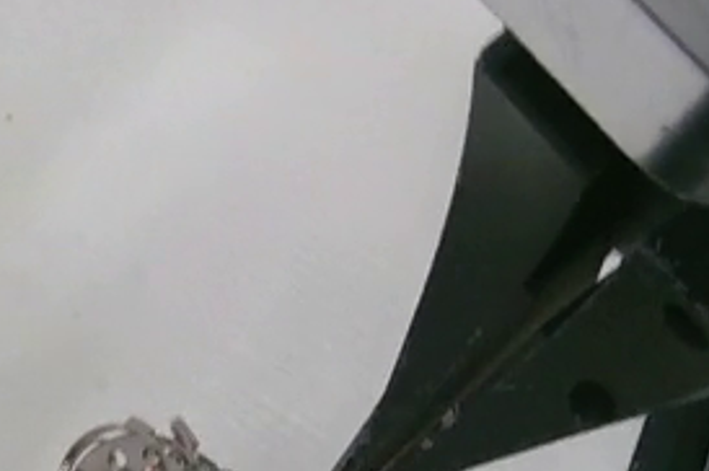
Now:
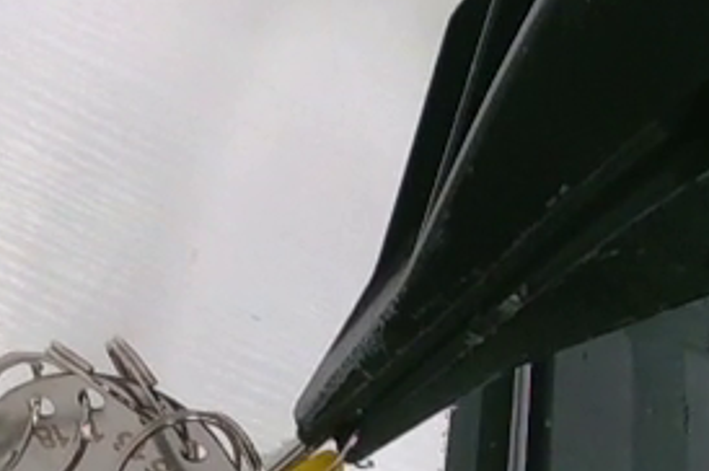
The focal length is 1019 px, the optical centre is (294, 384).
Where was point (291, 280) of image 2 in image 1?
hidden
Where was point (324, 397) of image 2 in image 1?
moved
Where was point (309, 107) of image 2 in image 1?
hidden
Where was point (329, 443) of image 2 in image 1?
moved
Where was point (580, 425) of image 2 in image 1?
out of view
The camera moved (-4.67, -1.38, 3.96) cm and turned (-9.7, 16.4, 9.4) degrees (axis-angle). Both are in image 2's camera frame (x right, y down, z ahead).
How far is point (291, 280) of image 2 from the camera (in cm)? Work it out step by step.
In image 1: hidden, so can't triangulate
Depth: about 31.6 cm
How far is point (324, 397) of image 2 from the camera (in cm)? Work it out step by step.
In image 1: it moved, so can't triangulate
Depth: about 16.6 cm
